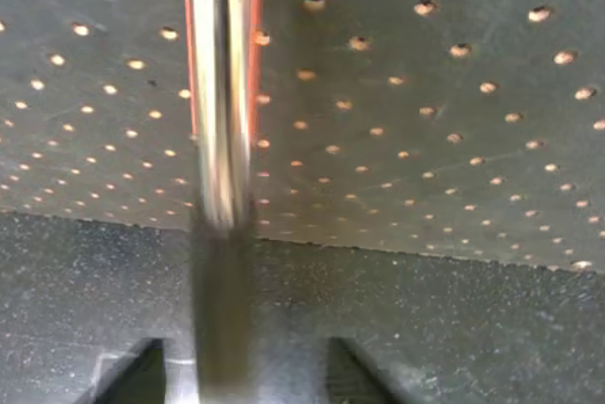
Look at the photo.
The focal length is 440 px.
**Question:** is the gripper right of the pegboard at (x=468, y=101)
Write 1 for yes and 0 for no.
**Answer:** 0

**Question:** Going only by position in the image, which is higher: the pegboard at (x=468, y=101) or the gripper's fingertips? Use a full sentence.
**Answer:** The pegboard at (x=468, y=101) is higher in the image.

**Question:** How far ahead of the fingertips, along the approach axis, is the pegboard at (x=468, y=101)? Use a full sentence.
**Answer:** The forward distance from the fingertips along the gripper's axis to the pegboard at (x=468, y=101) is 5.8 centimeters.

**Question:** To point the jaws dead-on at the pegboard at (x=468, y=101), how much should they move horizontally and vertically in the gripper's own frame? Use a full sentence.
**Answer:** To center the pegboard at (x=468, y=101) on the tool axis, the gripper moves 6.5 centimeters to the right and 4.0 centimeters up.

